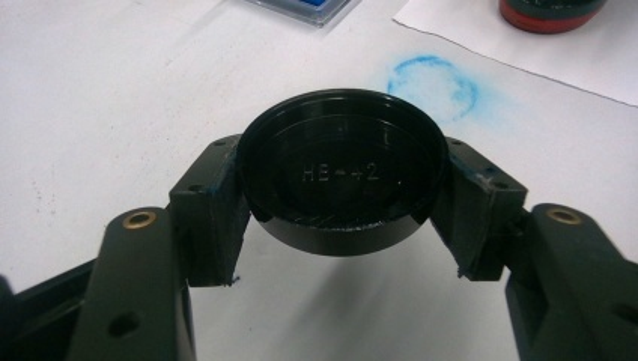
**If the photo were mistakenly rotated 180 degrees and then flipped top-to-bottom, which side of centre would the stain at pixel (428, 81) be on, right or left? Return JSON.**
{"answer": "left"}

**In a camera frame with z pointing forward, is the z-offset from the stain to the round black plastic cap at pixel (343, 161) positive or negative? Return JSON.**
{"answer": "negative"}

